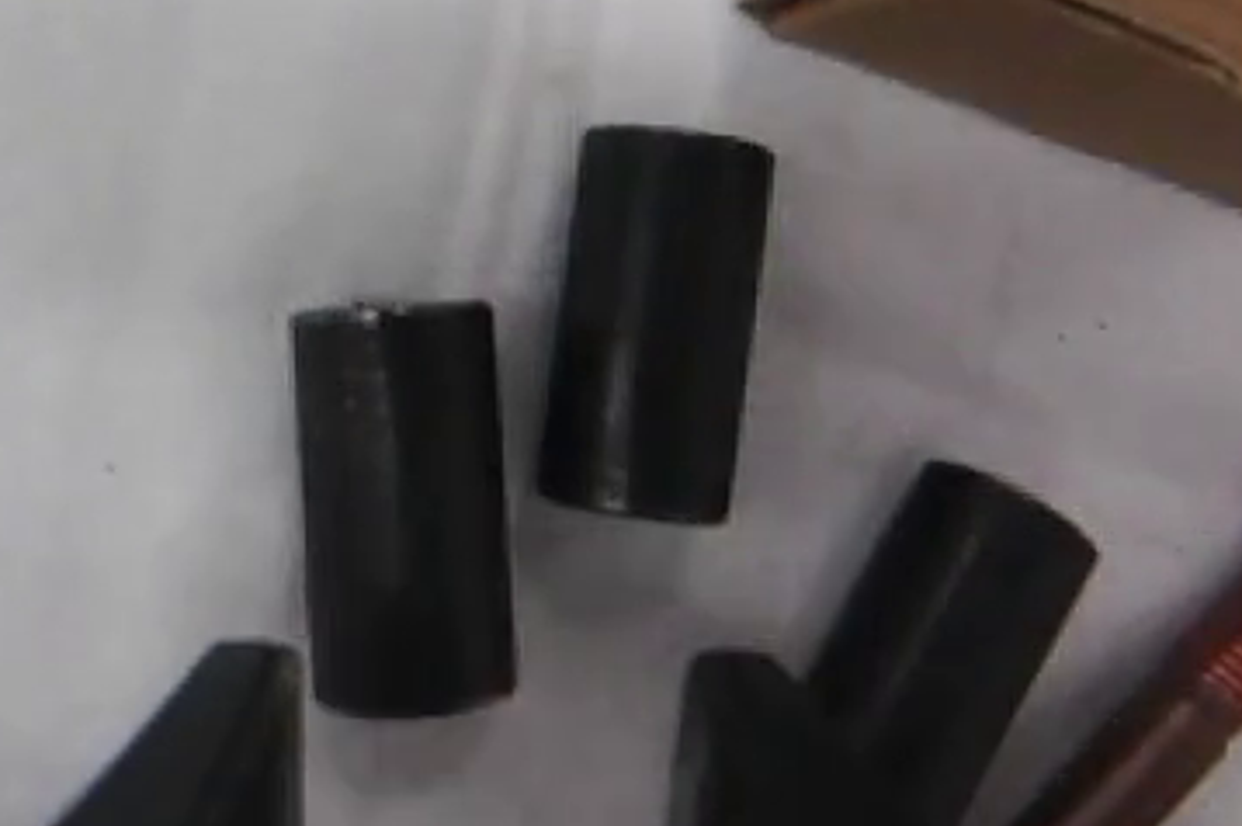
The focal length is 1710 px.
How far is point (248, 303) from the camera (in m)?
0.153
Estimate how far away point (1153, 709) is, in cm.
16.6
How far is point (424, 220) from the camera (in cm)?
15.7
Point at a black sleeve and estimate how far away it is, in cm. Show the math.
Location: (407, 501)
Opposite edges: (392, 305), (415, 717)
Span in pixels = √((415 − 392)² + (717 − 305)²) = 413 px
Actual span ≈ 3.4 cm
Depth = focal length × actual span / span in pixels = 1710 × 3.4 / 413 = 14.1 cm
